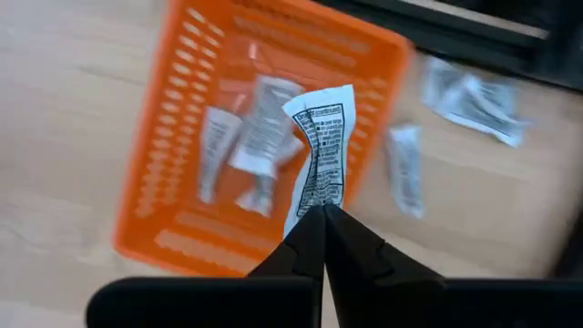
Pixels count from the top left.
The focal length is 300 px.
Question: From which side should air be blown at the small white packet at pixel (x=404, y=135) to move it away from the photo's middle, left or right?
Answer: left

Question: If this photo were cropped to just its left half, would most of the small white packet at pixel (x=404, y=135) survive the crop?
Answer: no

